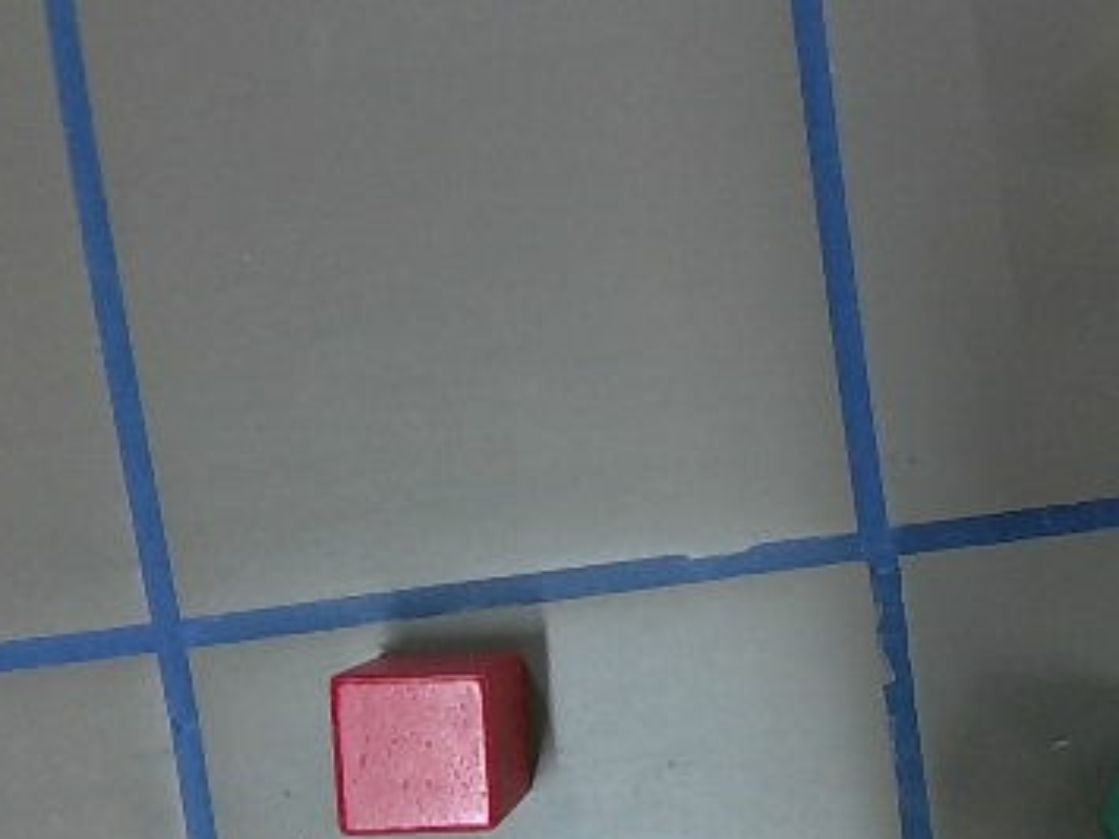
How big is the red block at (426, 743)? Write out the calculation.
Physical size ~ 6.1 cm
Opposite edges: (336, 747), (528, 740)
Size in the image = sqrt((528 - 336)**2 + (747 - 740)**2) = 192 px
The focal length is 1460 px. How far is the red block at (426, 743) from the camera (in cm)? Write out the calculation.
Distance from the camera = focal length * physical size / size in the image = 1460 * 6.1 / 192 = 46.4 cm
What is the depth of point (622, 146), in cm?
46.7
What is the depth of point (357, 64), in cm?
46.6
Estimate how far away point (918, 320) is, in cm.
47.0
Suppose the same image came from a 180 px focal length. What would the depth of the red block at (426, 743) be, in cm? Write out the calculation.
Distance from the camera = focal length * physical size / size in the image = 180 * 6.1 / 192 = 5.7 cm
